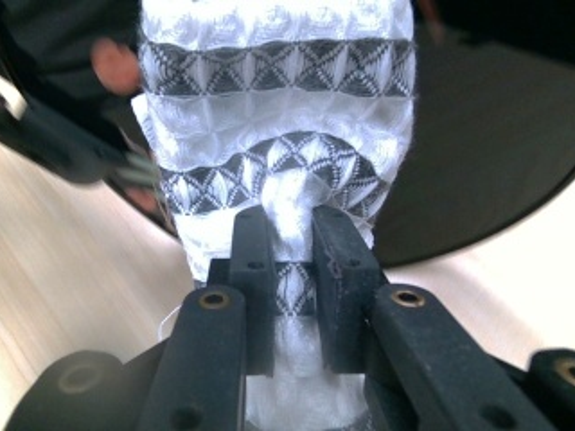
the spot at (153, 297) depth from viewpoint (millimeters) = 199
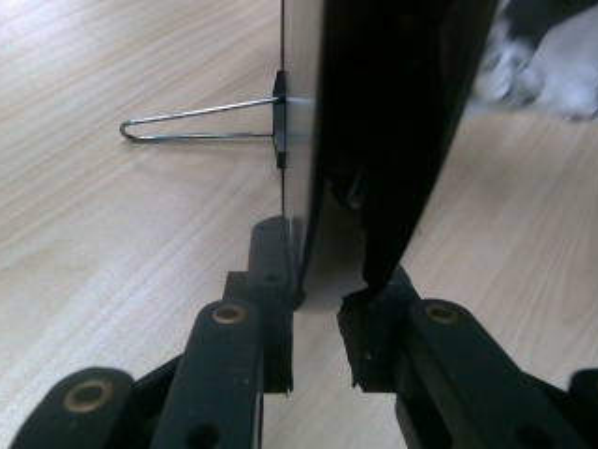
the spot at (122, 21) depth from viewpoint (millimeters) = 210
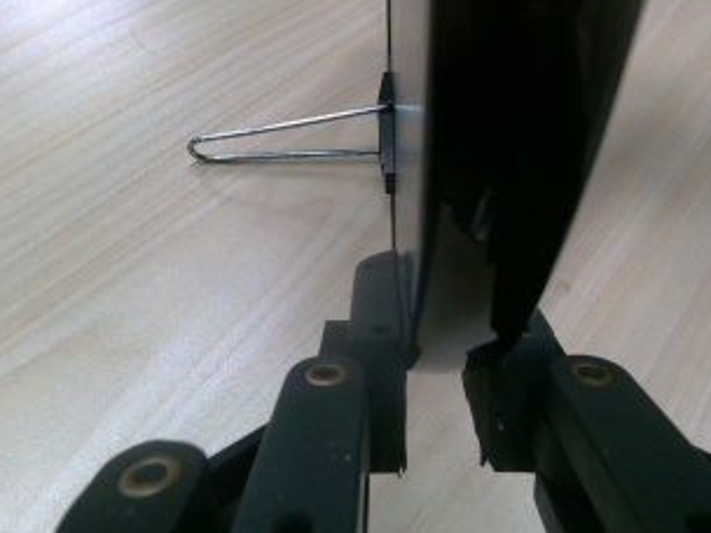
the spot at (569, 468) depth from viewpoint (millimeters) = 68
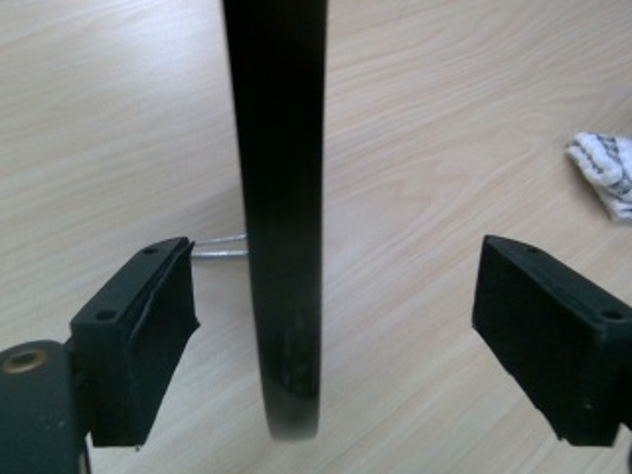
the spot at (196, 168) depth from viewpoint (millimeters) = 276
